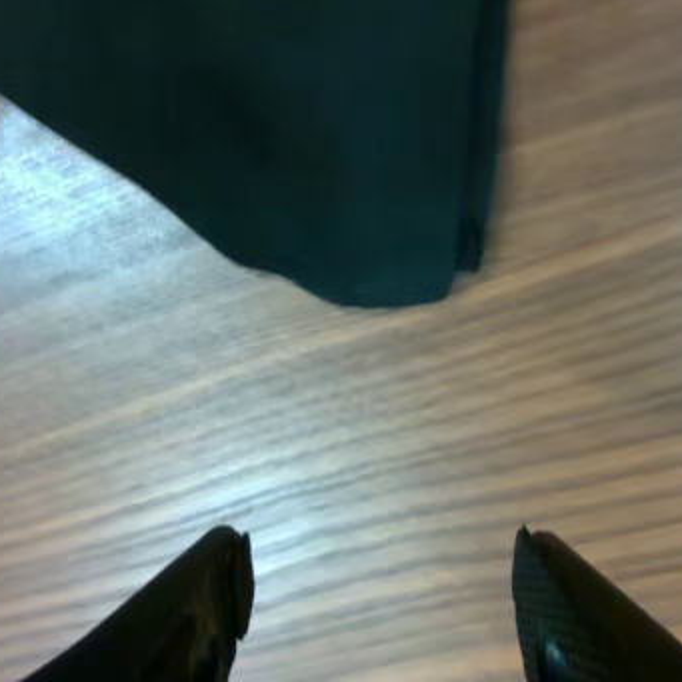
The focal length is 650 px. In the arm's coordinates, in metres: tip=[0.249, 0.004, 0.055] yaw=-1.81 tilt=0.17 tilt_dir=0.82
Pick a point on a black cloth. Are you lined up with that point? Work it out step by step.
Black cloth: at (347, 243)
Going straight down, the gripper lands at: (423, 370)
Gap right in the image ≈ -0.018 m
Gap up in the image ≈ 0.031 m
Image right, in the arm's axes = (cos(yaw), sin(yaw)) = (cos(-1.81), sin(-1.81)) = (-0.237, -0.972)
Image up, in the arm's axes = (-sin(yaw), cos(yaw)) = (0.972, -0.237)
Move = gap right × image right + gap up × image up = -0.018 × (-0.237, -0.972) + 0.031 × (0.972, -0.237) = (0.034, 0.010) m
New position = tip + move = (0.249, 0.004) + (0.034, 0.010) = (0.283, 0.014) m
Length of the move = √(0.034² + 0.010²) = 0.035 m
Lined up (within 0.02 m)? 0.035 ≥ 0.02, so no
